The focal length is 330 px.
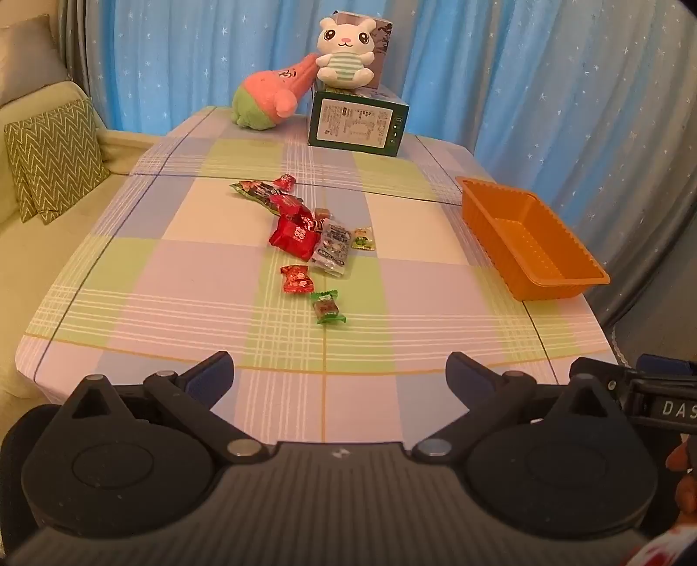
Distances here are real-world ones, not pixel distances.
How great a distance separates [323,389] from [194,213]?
0.32 meters

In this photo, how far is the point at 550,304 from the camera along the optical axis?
17.13 inches

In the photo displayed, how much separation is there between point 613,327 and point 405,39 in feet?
4.66

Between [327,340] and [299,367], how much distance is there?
0.04 metres

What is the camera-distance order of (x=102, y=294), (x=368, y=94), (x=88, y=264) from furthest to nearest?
(x=368, y=94), (x=88, y=264), (x=102, y=294)

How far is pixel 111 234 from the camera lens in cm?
37.8

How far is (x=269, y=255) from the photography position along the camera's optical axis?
1.327 feet

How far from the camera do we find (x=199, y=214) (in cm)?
44.0

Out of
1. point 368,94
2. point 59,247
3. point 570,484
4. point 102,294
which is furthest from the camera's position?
point 59,247

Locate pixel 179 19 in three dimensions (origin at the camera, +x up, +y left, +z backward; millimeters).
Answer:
(919, 575, -793)

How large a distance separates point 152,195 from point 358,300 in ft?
1.21

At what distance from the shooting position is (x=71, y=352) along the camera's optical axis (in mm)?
248

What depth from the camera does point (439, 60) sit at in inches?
32.45

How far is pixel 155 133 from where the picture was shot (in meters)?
1.15

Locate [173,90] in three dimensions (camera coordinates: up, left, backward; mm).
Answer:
(724, 651, -1006)

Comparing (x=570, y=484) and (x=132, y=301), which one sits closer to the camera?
(x=570, y=484)

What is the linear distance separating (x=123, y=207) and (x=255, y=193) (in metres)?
0.22

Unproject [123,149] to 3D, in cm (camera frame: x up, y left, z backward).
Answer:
(50.8, 87.2, -103.2)

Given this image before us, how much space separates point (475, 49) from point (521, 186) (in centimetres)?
48.3

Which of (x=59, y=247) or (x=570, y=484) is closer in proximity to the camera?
(x=570, y=484)

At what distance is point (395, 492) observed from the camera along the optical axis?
47 millimetres

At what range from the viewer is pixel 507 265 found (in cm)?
43.6
